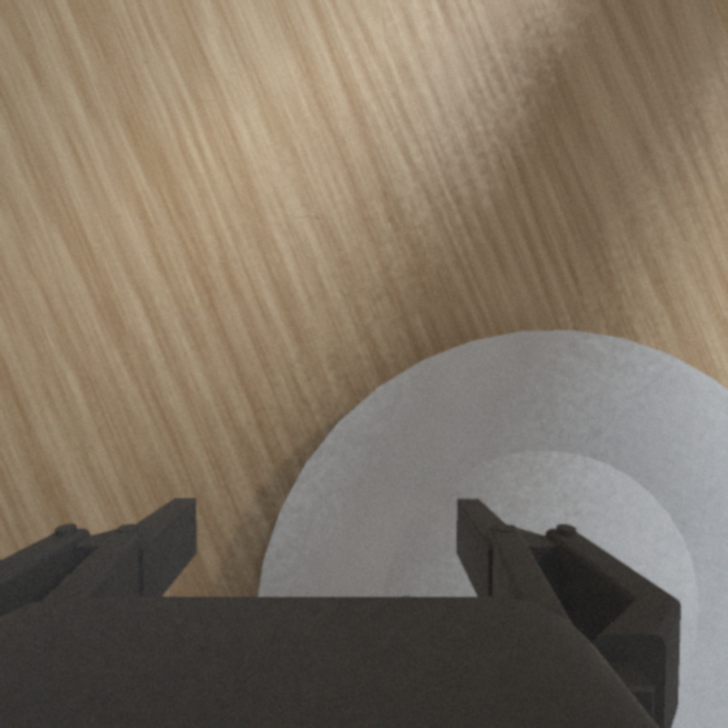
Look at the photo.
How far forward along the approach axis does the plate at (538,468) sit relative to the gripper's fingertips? 0.048 m.
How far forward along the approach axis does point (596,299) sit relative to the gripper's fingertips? 0.054 m.
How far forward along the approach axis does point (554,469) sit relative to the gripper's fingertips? 0.048 m.
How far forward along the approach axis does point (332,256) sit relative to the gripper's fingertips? 0.052 m.
